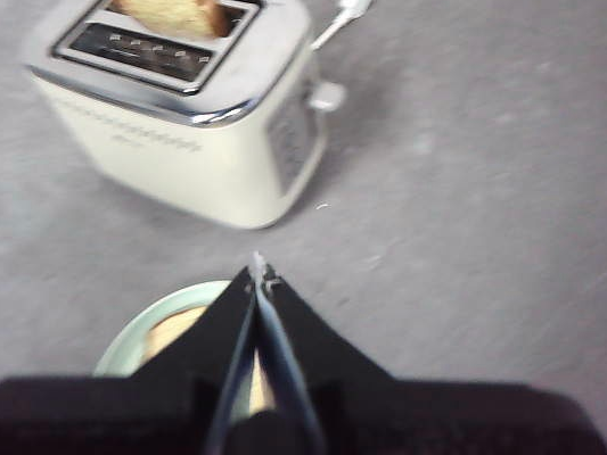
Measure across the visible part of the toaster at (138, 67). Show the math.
Real span ~ 29.4 cm
Endpoints: (33, 30), (326, 134)
Span in pixels = sqrt((326 - 33)**2 + (134 - 30)**2) = 311 px
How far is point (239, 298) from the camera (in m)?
0.11
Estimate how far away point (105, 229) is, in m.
0.56
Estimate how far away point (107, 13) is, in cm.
48.1
